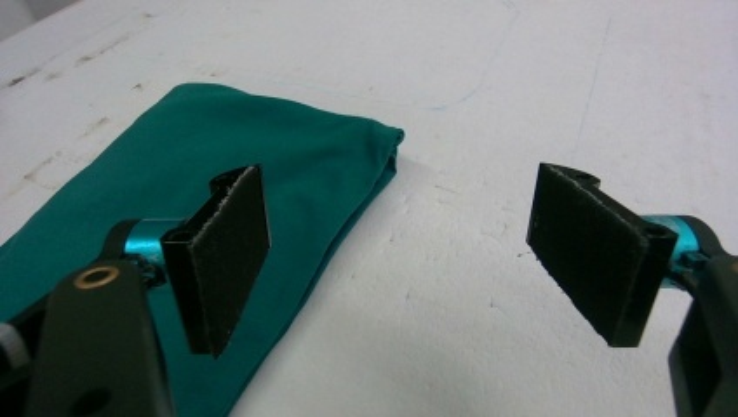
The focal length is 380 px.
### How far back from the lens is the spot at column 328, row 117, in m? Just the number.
0.246

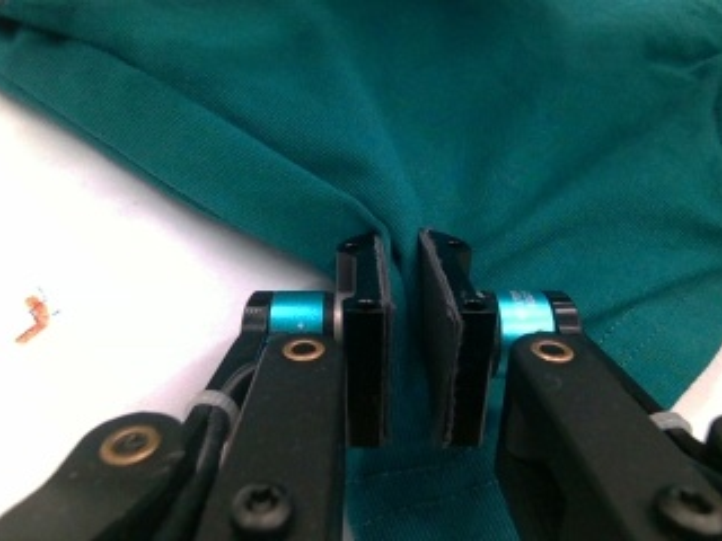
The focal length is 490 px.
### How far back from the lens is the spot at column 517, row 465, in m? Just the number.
0.074

